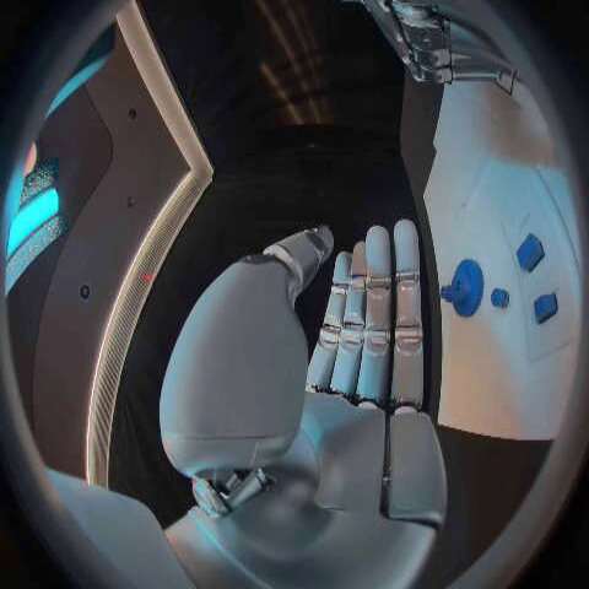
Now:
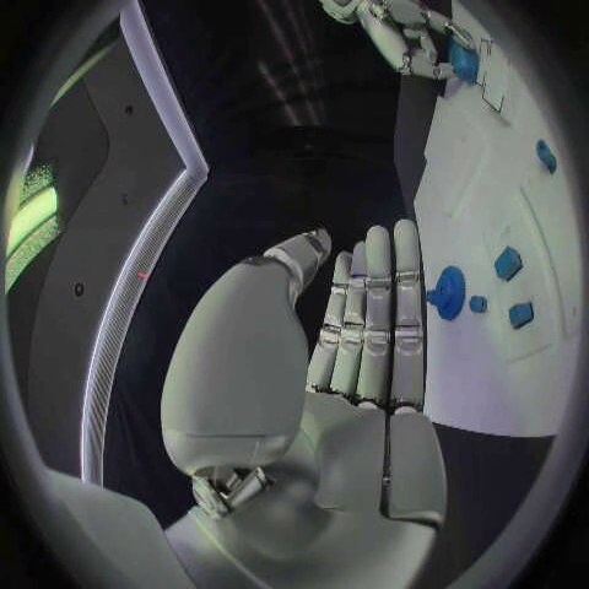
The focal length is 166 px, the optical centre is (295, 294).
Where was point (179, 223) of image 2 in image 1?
[184, 225]
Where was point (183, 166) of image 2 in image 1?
[188, 168]
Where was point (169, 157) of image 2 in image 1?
[174, 159]
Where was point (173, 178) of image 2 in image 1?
[178, 180]
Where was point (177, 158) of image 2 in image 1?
[181, 160]
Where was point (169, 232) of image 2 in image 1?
[174, 234]
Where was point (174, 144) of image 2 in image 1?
[178, 146]
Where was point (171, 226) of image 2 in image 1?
[176, 228]
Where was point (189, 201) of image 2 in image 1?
[194, 203]
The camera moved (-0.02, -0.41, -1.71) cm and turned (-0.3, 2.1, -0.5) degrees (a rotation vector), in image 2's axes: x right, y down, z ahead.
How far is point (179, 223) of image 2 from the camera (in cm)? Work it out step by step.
Match in image 1: (184, 225)
Lens distortion: too large to triangulate
Estimated depth: about 137.6 cm
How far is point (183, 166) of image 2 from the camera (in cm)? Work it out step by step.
Match in image 1: (188, 168)
Lens distortion: too large to triangulate
Estimated depth: about 128.6 cm
